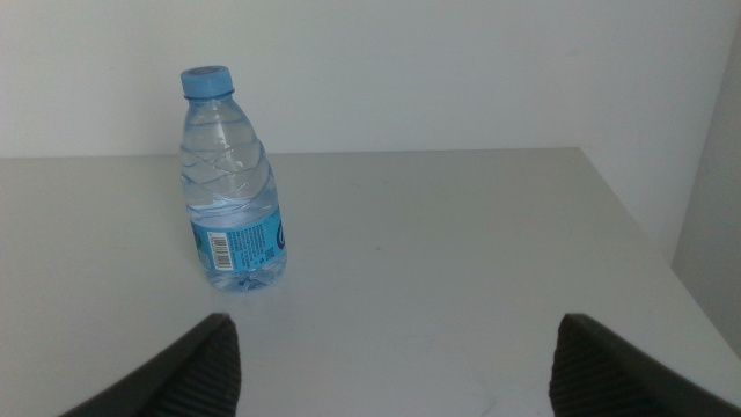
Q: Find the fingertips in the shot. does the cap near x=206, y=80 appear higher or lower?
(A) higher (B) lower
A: A
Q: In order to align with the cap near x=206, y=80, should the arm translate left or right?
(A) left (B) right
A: A
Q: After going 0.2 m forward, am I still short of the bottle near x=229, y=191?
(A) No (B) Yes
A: B
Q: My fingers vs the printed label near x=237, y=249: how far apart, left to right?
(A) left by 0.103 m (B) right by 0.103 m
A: A
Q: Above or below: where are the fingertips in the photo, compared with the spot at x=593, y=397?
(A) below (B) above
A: B
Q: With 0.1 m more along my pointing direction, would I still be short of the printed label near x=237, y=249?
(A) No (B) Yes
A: B
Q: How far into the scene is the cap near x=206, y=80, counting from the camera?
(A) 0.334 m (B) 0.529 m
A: A
